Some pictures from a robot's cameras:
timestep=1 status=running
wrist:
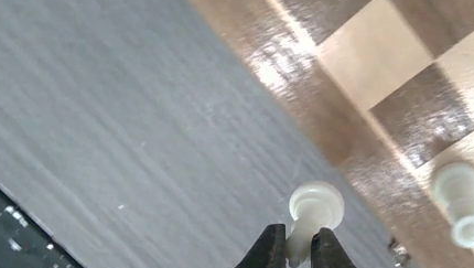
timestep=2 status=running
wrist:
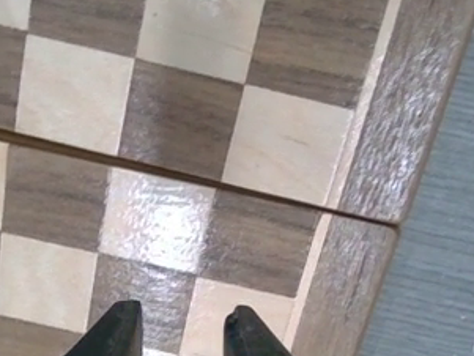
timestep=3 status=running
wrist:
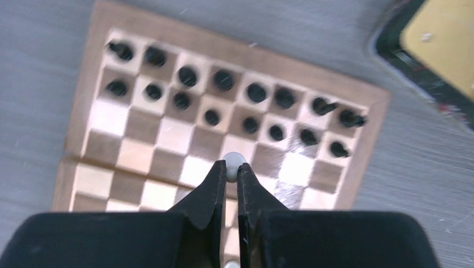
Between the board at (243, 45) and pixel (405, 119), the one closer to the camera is the board at (243, 45).
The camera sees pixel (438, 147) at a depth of 12 inches.
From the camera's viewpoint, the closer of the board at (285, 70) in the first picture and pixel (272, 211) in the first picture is the board at (285, 70) in the first picture.
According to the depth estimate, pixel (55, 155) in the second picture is 8 inches from the camera.
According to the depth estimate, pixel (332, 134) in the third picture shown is 10 inches from the camera.
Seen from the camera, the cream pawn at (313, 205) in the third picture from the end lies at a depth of 6 inches.
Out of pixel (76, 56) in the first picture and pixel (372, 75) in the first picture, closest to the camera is pixel (372, 75) in the first picture.
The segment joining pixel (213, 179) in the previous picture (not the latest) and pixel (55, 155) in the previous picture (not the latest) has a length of 2 inches.
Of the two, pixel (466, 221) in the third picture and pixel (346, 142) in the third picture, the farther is pixel (466, 221) in the third picture.
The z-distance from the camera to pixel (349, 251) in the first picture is 9 inches.
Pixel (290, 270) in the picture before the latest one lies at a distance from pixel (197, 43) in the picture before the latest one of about 3 inches.
